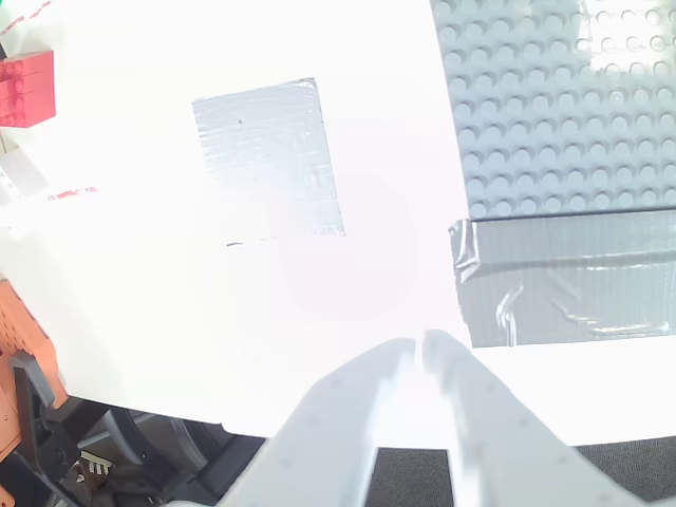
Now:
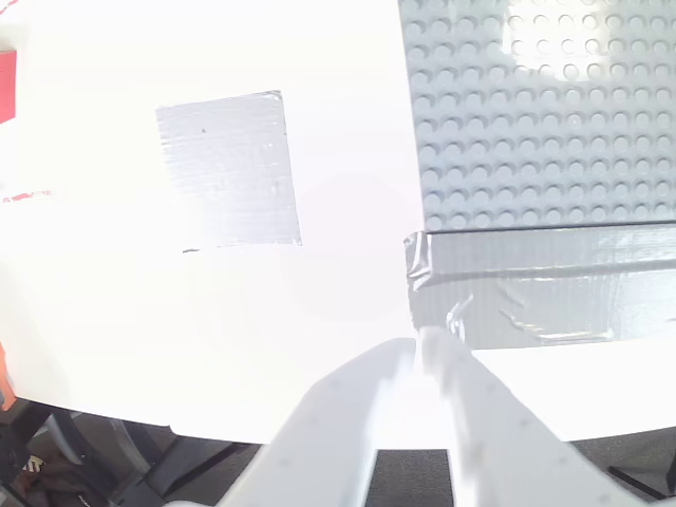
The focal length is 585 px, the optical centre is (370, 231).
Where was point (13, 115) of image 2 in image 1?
[53, 114]
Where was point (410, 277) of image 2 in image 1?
[457, 268]
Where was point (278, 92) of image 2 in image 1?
[312, 79]
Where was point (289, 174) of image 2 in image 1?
[329, 163]
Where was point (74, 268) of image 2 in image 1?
[120, 265]
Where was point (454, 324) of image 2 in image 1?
[505, 318]
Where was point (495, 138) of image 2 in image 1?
[536, 119]
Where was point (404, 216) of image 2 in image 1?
[447, 203]
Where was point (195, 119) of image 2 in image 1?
[232, 110]
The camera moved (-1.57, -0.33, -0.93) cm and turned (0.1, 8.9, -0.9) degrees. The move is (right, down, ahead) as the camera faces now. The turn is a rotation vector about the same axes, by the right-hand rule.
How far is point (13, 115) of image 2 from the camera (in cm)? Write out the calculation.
Match in image 1: (53, 114)
Lens distortion: too large to triangulate
Depth ≈ 20.6 cm
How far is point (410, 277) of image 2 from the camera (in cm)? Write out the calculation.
Match in image 1: (457, 268)
Lens distortion: small
With the camera's turn undone = (457, 268) rotated by (-0.1, -8.9, 0.9) degrees = (365, 269)
Parallax in x = 365 - 410 = -45 px
Pixels from centre = 365 - 370 = -5 px
Depth = (focal length × move right - pixels from centre × move ahead) / parallax = (585 × (-1.57) - (-5) × (-0.93)) / (-45) = (-918.45 - 4.65) / (-45) = -923.1 / (-45) = 20.5 cm
